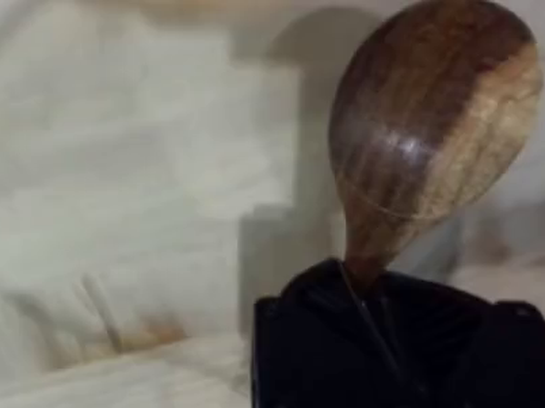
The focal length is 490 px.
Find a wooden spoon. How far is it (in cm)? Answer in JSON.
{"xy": [427, 125], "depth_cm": 15.9}
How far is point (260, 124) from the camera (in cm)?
22.2
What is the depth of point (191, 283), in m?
0.244
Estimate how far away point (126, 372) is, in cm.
25.8
